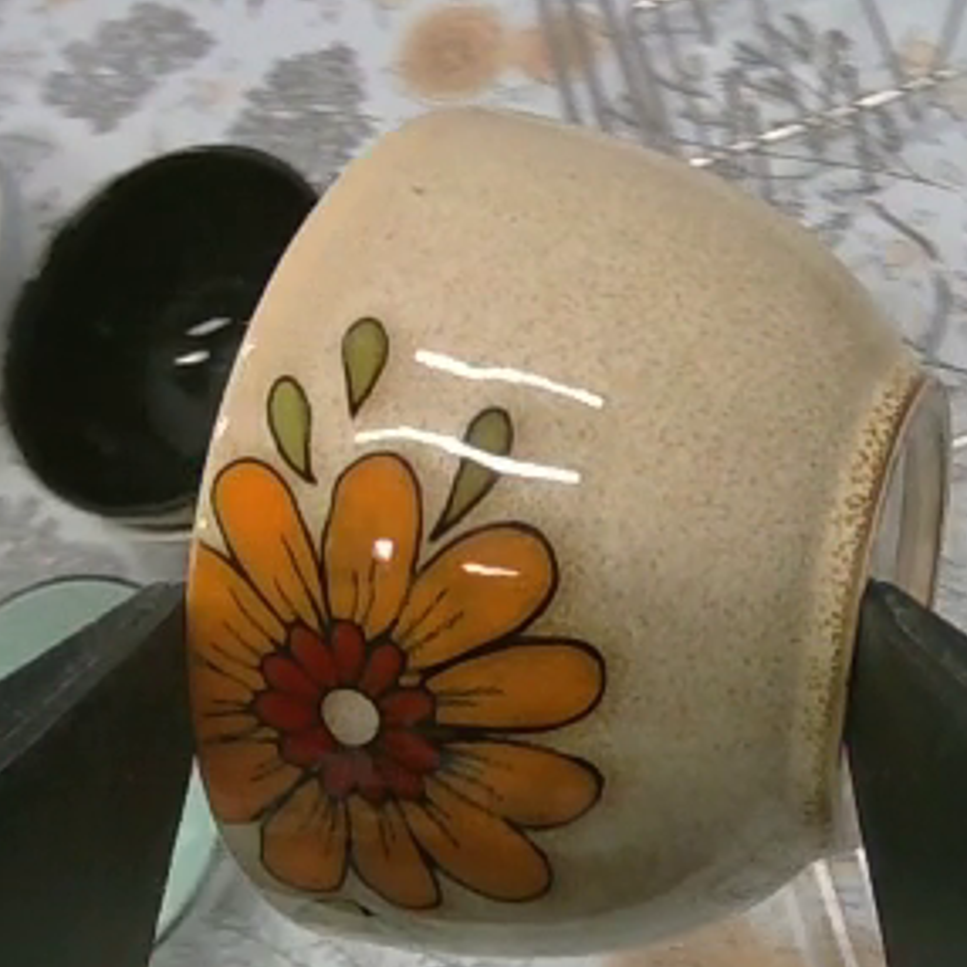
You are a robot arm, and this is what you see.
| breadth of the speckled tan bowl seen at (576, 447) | 65 millimetres. |
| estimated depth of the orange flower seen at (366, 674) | 127 millimetres. |
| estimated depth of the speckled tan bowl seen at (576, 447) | 124 millimetres. |
